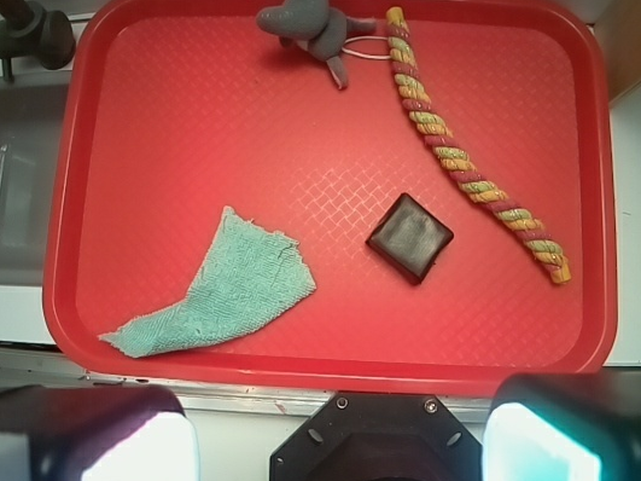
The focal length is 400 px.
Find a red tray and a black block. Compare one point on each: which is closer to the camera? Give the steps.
Red tray: pixel (173, 117), depth ≈ 32.8 cm
Black block: pixel (409, 237), depth ≈ 29.6 cm
Compare the depths: 29.6 < 32.8
Closer to the camera: black block
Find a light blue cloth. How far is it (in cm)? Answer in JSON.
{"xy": [216, 291], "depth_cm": 30.8}
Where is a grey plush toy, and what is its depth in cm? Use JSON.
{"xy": [308, 25], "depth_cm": 28.7}
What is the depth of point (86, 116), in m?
0.327
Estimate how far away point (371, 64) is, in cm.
32.5
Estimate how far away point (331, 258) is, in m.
0.313
